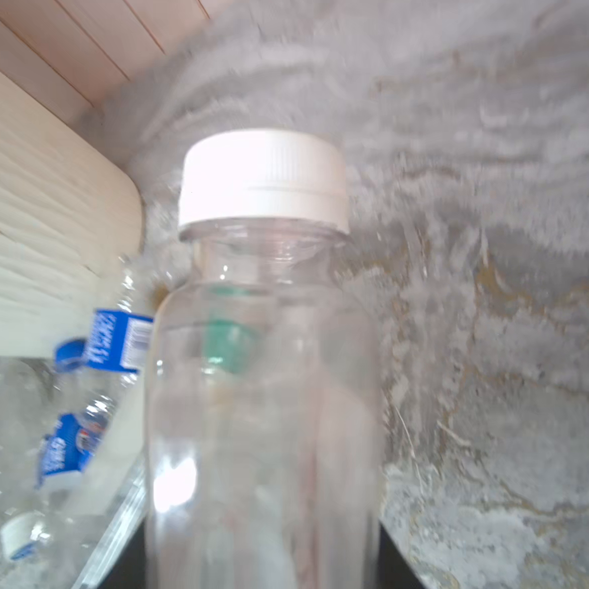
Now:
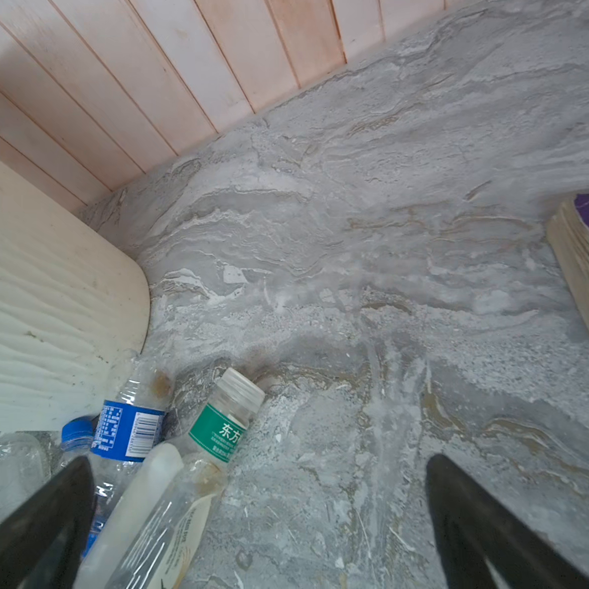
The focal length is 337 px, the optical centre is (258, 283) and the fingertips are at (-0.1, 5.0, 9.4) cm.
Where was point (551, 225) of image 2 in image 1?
out of view
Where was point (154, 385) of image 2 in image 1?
[152, 297]
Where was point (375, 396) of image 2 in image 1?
[415, 278]
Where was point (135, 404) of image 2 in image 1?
[129, 310]
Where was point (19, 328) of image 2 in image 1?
out of view
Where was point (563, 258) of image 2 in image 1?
out of view
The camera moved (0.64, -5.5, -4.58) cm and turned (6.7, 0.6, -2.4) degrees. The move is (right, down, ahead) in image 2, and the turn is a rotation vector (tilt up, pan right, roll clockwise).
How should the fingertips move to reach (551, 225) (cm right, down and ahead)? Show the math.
In image 1: out of view, so can't triangulate
Depth ≈ 23.3 cm
Right of the camera ≈ 20.4 cm
Down from the camera ≈ -3.8 cm
Offset = (right, down, depth) − fingertips = (20.4, -3.8, 23.3) − (-0.1, 5.0, 9.4) = (20.5, -8.8, 13.9) cm
Between the fingers? no
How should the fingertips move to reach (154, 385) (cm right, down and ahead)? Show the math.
In image 1: (152, 297)
Lens distortion: small, but non-square pixels can throw off triangulation
Depth ≈ 33.6 cm
Right of the camera ≈ -10.3 cm
Down from the camera ≈ 9.6 cm
Offset = (right, down, depth) − fingertips = (-10.3, 9.6, 33.6) − (-0.1, 5.0, 9.4) = (-10.2, 4.6, 24.2) cm
Between the fingers? no
